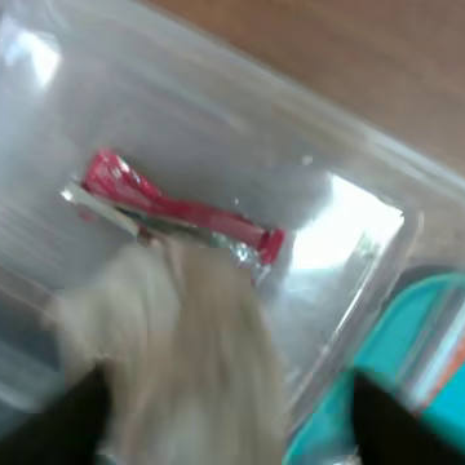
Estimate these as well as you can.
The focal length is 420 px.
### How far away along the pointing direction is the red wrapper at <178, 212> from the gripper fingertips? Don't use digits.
nineteen centimetres

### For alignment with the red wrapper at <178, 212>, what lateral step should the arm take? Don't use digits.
three centimetres left

